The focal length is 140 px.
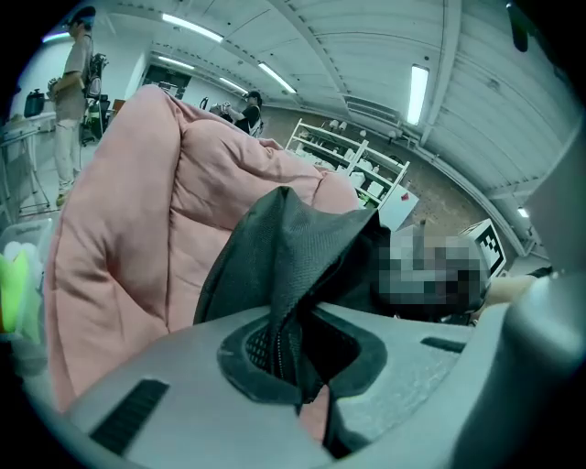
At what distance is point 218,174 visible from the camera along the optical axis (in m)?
0.235

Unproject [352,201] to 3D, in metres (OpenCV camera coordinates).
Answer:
(0.195, -0.111, 0.438)

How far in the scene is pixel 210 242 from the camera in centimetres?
27.1

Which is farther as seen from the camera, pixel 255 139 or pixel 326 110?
pixel 326 110

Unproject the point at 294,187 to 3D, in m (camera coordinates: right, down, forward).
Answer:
(-0.002, -0.120, 0.343)

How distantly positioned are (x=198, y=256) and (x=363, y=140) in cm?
363.6

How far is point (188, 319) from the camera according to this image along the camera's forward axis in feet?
0.709

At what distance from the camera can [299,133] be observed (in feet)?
11.286

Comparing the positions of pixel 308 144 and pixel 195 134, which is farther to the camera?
pixel 308 144

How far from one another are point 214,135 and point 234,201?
14.3 centimetres

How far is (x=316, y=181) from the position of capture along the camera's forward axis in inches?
16.02

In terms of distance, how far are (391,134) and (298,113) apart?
279.9 centimetres

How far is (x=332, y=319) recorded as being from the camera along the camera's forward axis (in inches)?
2.85

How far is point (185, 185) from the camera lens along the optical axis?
215 mm

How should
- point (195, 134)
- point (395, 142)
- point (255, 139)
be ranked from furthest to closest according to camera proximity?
point (395, 142) > point (255, 139) > point (195, 134)

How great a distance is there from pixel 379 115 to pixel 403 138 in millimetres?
740

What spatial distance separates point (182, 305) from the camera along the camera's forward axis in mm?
215

